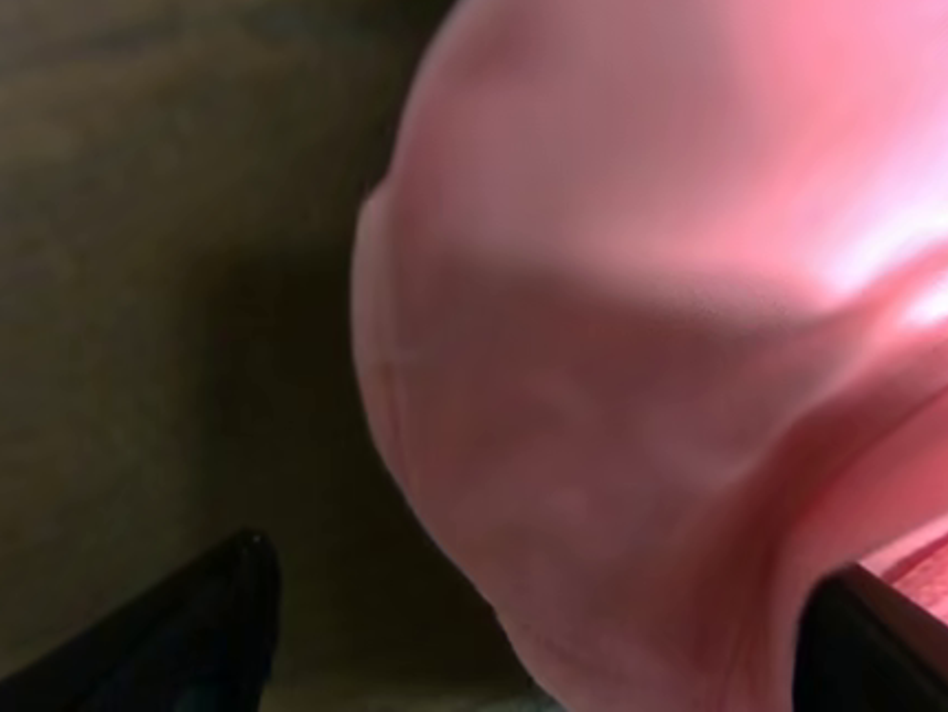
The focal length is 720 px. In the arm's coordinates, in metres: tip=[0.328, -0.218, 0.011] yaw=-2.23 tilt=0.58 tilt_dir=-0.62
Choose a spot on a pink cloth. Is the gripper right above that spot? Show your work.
Pink cloth: pixel (785, 281)
Where the gripper would land: (508, 570)
Gap right in the image: about 0.038 m
Gap up in the image: about 0.039 m
Image right, in the arm's axes = (cos(yaw), sin(yaw)) = (cos(-2.23), sin(-2.23)) = (-0.612, -0.790)
Image up, in the arm's axes = (-sin(yaw), cos(yaw)) = (0.790, -0.612)
Move = gap right * image right + gap up * image up = 0.038 * (-0.612, -0.790) + 0.039 * (0.790, -0.612) = (0.008, -0.054) m
New position = tip + move = (0.328, -0.218) + (0.008, -0.054) = (0.336, -0.272) m
Distance to move = sqrt(0.008^2 + (-0.054)^2) = 0.055 m
Lined up (within 0.02 m)? 0.055 >= 0.02, so no
